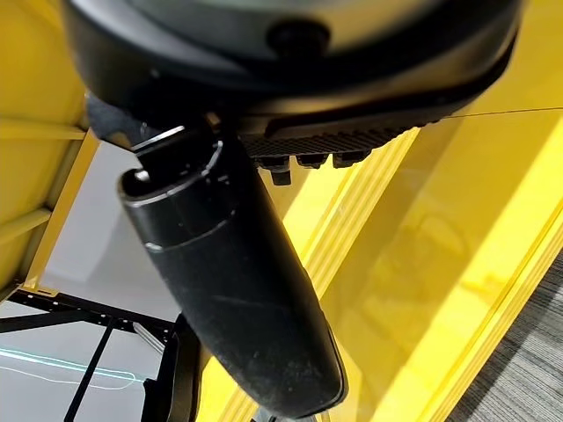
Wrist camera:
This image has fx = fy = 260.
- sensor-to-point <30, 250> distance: 59.7 centimetres.
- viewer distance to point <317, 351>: 8.0 centimetres.
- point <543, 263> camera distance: 40.3 centimetres.
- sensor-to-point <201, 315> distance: 6.9 centimetres.
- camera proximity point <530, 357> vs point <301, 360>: Point <301, 360>.
